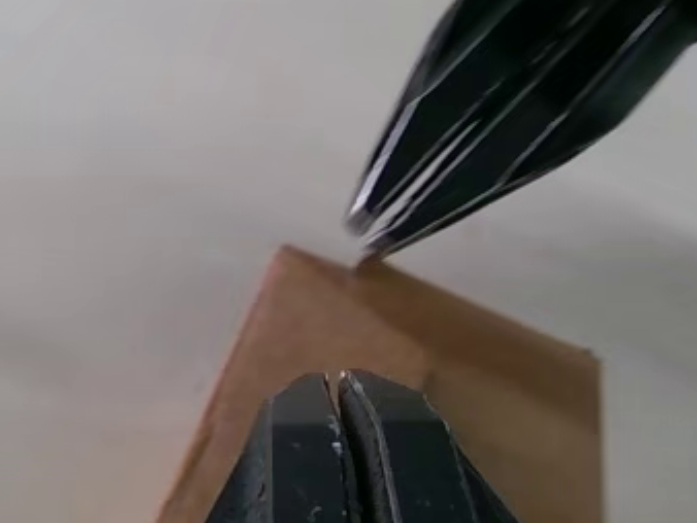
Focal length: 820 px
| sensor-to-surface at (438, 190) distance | 12.2 cm |
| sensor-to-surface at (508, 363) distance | 13.6 cm |
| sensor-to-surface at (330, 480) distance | 6.8 cm |
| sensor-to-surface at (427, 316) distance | 13.4 cm |
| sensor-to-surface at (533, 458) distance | 13.0 cm |
